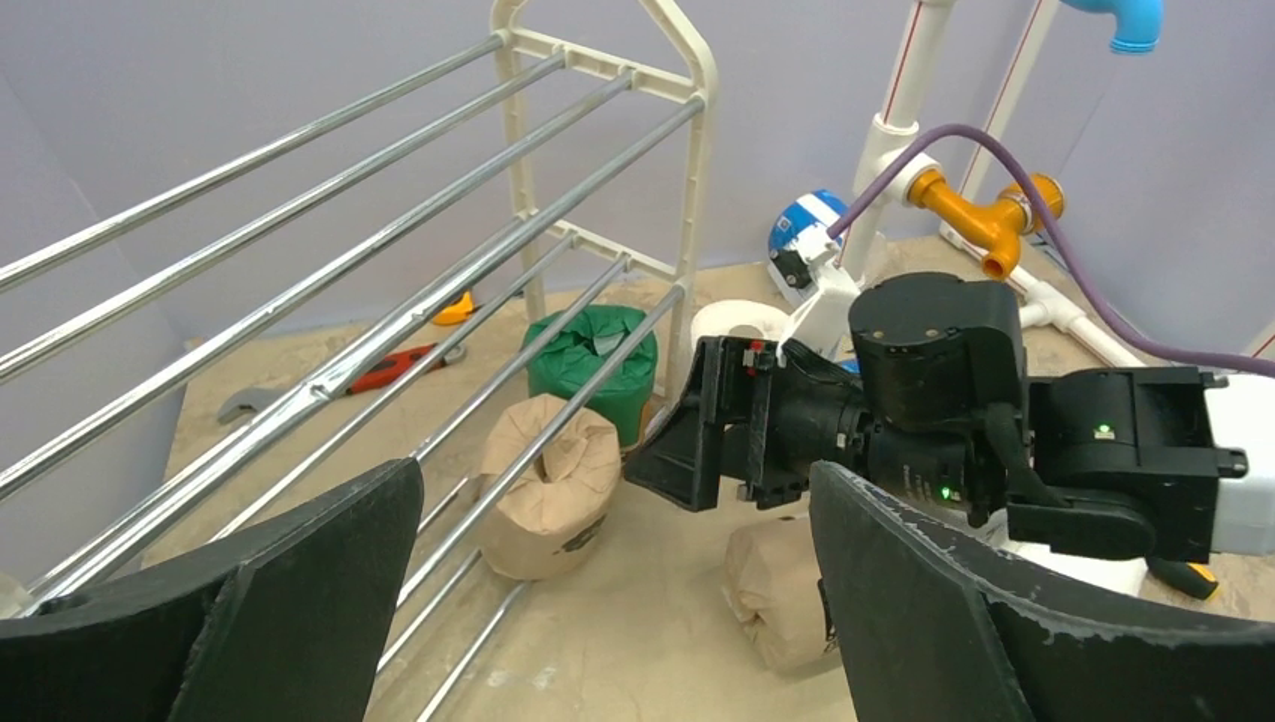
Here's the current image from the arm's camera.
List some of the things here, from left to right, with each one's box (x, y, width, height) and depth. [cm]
white metal rack: [0, 0, 717, 606]; 26.6 cm
yellow tool: [432, 290, 45, 36]; 77.1 cm
brown paper bag: [477, 394, 144, 185]; 45.8 cm
green plastic bag: [523, 305, 136, 142]; 54.0 cm
brown paper bag: [723, 514, 114, 155]; 47.2 cm
white plastic pipe: [842, 0, 113, 283]; 47.0 cm
orange pipe fitting: [908, 168, 157, 112]; 43.3 cm
white plastic pipe: [959, 0, 101, 199]; 74.0 cm

